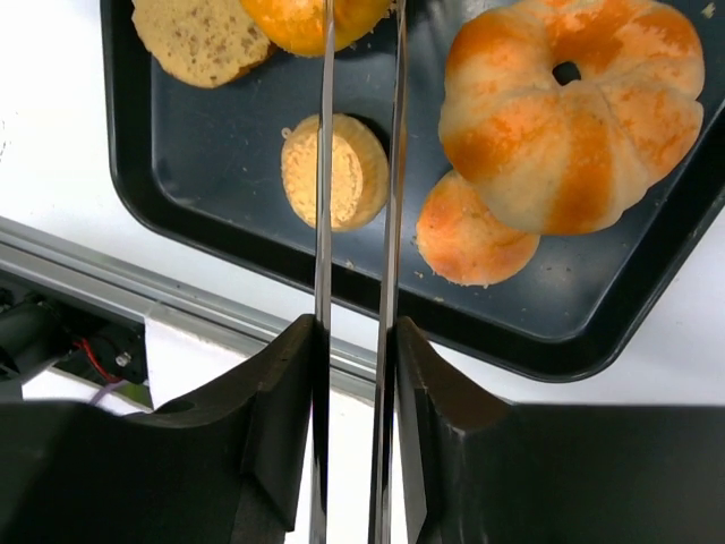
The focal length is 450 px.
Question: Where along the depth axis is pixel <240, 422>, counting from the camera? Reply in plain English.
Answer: The photo places pixel <240, 422> at a depth of 6.4 centimetres.

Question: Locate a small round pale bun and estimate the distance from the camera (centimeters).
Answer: <357, 170>, 23.2 centimetres

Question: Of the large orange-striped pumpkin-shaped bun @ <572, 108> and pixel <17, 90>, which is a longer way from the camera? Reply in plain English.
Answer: Of the two, the large orange-striped pumpkin-shaped bun @ <572, 108> and pixel <17, 90>, the farther is pixel <17, 90>.

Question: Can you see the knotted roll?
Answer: no

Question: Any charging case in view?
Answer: no

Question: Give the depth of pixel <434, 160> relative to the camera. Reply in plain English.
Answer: The distance between the lens and pixel <434, 160> is 25.5 centimetres.

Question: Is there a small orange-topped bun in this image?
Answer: yes

